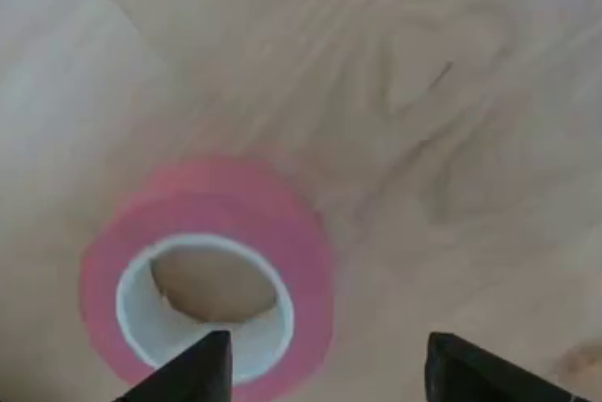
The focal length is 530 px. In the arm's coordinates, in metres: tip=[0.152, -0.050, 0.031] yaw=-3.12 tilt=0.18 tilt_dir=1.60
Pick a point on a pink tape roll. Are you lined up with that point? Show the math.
Pink tape roll: at (215, 202)
Spot straight below the gripper: (318, 296)
Error right in the image ≈ -0.024 m
Error up in the image ≈ 0.023 m
Image right, in the arm's axes = (cos(yaw), sin(yaw)) = (cos(-3.12), sin(-3.12)) = (-1.000, -0.022)
Image up, in the arm's axes = (-sin(yaw), cos(yaw)) = (0.022, -1.000)
Move = error right * image right + error up * image up = -0.024 * (-1.000, -0.022) + 0.023 * (0.022, -1.000) = (0.025, -0.022) m
Goal = tip + move = (0.152, -0.050) + (0.025, -0.022) = (0.177, -0.072) m
Length of the move = sqrt(0.025^2 + (-0.022)^2) = 0.033 m
Lined up (within 0.02 m)? 0.033 >= 0.02, so no
